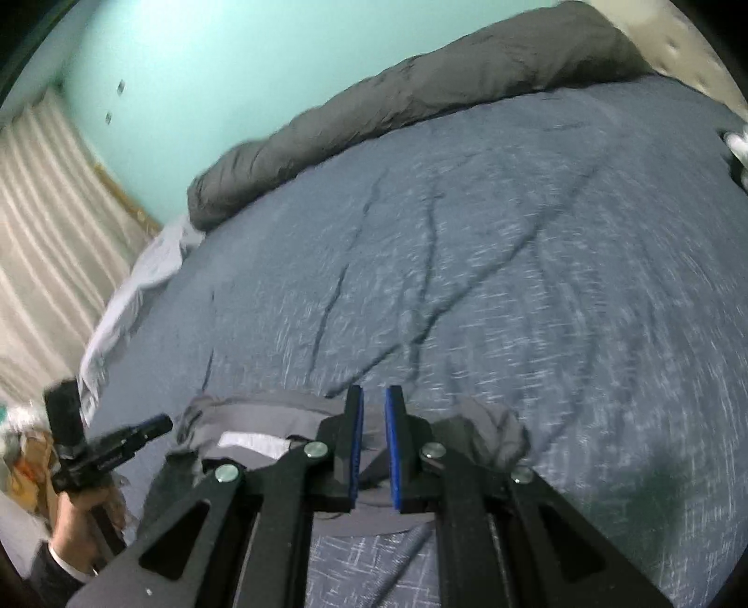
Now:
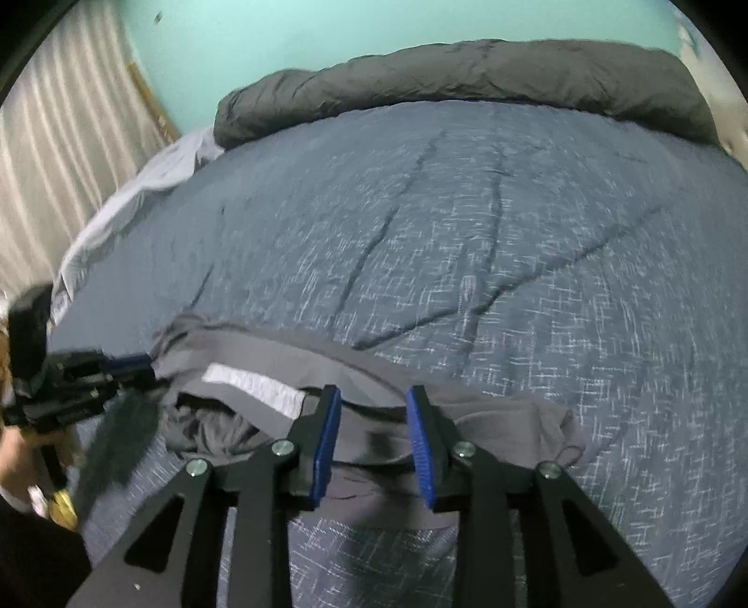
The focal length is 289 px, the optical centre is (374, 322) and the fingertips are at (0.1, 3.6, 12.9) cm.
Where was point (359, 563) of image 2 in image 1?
[349, 566]
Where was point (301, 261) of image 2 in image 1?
[278, 332]
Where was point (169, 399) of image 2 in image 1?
[197, 467]
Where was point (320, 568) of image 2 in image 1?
[322, 575]
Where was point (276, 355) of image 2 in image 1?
[269, 415]
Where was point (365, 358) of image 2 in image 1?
[335, 404]
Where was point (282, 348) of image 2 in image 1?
[273, 409]
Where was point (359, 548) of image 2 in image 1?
[347, 554]
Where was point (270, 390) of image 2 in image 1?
[266, 443]
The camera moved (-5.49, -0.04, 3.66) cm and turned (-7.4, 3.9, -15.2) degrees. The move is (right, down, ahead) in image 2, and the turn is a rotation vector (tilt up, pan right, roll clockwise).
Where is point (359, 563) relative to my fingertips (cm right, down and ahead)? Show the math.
Same point in image 1: (349, 566)
Lens distortion: too large to triangulate
Depth by eye ≈ 11.3 cm
Right of the camera ≈ -0.8 cm
Down from the camera ≈ 12.7 cm
From the fingertips = (right, down, depth) - fingertips = (-0.8, 12.7, 11.3) - (0.1, 3.6, 12.9) = (-0.9, 9.1, -1.6) cm
Between the fingers? no
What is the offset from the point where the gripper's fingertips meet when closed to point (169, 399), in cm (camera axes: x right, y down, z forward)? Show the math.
Same point in image 1: (197, 467)
Lens distortion: too large to triangulate
Depth by eye ≈ 20.0 cm
Right of the camera ≈ -18.1 cm
Down from the camera ≈ 6.8 cm
From the fingertips = (right, down, depth) - fingertips = (-18.1, 6.8, 20.0) - (0.1, 3.6, 12.9) = (-18.2, 3.2, 7.1) cm
Between the fingers? no
